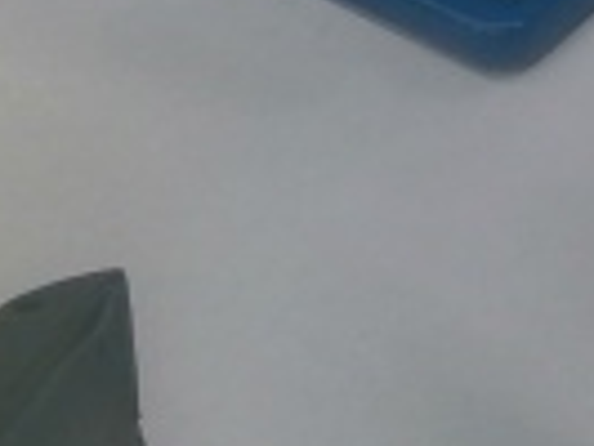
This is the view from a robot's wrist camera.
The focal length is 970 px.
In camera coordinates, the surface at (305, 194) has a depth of 19.2 centimeters.
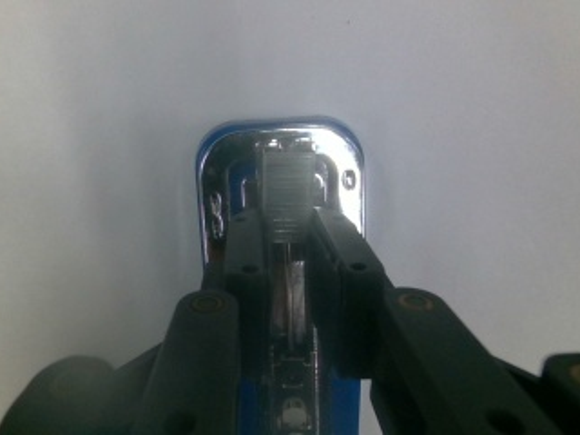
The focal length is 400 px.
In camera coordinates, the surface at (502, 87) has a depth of 14.5 centimeters.
